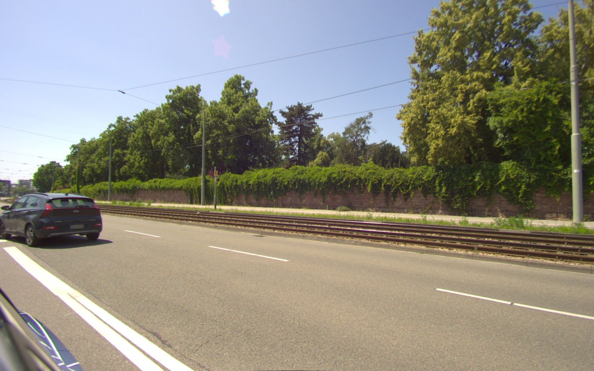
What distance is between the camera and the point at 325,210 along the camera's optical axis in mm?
24509

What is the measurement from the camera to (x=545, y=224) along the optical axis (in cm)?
1381

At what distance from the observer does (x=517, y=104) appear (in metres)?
16.1

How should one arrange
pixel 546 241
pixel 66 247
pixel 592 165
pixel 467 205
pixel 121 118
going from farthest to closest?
pixel 121 118 → pixel 467 205 → pixel 592 165 → pixel 546 241 → pixel 66 247

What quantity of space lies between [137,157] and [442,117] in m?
50.6

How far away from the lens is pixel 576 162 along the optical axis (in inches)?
574

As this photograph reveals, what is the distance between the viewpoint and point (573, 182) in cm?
1495

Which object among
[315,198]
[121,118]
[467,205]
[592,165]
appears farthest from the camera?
[121,118]

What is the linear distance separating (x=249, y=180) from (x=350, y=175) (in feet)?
36.3

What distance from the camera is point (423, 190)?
1961 cm

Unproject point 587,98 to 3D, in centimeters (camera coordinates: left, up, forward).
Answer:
(-1679, 478, 1758)

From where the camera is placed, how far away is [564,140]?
15.7 meters

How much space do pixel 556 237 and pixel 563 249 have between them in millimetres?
2907

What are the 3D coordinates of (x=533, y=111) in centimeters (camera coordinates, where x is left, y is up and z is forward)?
(-1250, 369, 1600)

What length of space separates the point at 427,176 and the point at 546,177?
573 cm

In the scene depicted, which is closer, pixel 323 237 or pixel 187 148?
pixel 323 237

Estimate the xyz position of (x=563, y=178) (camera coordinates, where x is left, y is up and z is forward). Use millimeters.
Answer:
(-13386, 283, 15239)

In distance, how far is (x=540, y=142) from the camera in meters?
15.9

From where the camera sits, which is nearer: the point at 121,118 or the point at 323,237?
the point at 323,237

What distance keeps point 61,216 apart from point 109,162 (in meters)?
56.4

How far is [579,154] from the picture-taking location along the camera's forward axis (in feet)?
47.7

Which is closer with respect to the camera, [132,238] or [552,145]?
[132,238]

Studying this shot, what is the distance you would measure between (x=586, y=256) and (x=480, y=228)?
5.31 meters
